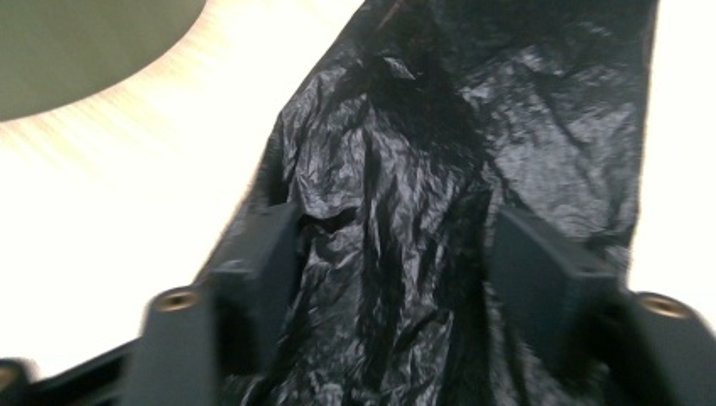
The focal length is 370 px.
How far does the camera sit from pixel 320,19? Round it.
17 centimeters.
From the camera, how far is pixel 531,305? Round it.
7 centimeters.
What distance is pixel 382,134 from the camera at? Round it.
11 centimeters.
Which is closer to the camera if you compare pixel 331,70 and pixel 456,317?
Pixel 456,317.
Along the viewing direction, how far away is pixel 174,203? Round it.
12 centimeters.
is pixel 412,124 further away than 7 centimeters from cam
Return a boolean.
True
